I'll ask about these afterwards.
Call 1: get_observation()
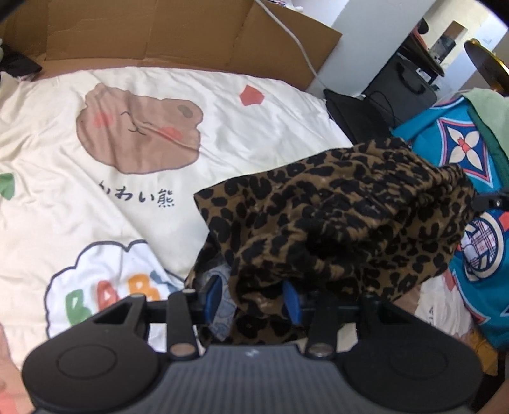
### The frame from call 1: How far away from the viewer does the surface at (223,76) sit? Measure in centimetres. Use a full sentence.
The depth of the surface at (223,76) is 43.5 centimeters.

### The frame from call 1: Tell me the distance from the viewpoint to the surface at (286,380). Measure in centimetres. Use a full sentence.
From the lens, the surface at (286,380) is about 4.7 centimeters away.

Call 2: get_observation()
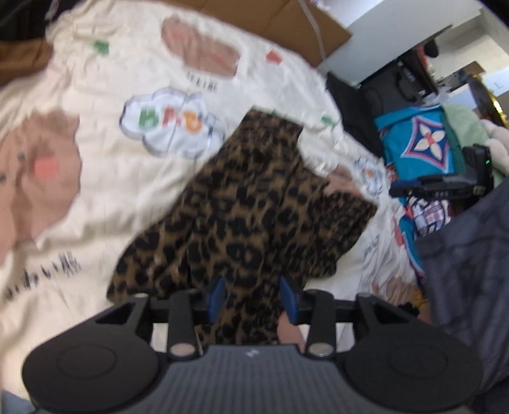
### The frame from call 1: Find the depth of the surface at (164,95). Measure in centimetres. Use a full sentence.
By my estimate, the surface at (164,95) is 34.0 centimeters from the camera.

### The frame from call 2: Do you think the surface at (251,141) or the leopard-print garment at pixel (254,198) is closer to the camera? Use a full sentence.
From the camera's viewpoint, the closer of the surface at (251,141) and the leopard-print garment at pixel (254,198) is the leopard-print garment at pixel (254,198).

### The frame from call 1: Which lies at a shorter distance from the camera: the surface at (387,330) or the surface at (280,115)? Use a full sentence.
Between the surface at (387,330) and the surface at (280,115), the lens is nearest to the surface at (387,330).

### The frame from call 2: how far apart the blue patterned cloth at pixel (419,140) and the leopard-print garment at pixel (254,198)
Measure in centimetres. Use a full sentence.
The distance of the blue patterned cloth at pixel (419,140) from the leopard-print garment at pixel (254,198) is about 71.0 centimeters.

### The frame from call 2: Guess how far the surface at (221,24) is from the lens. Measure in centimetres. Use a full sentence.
Measured from the camera, the surface at (221,24) is 45.8 centimeters away.

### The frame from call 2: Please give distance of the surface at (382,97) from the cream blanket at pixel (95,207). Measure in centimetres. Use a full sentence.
Measured point to point, the surface at (382,97) and the cream blanket at pixel (95,207) are 123.0 centimeters apart.

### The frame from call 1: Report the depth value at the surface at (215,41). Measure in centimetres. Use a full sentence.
By my estimate, the surface at (215,41) is 41.6 centimeters from the camera.

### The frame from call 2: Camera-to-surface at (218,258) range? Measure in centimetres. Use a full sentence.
The range from the camera to the surface at (218,258) is 22.5 centimeters.

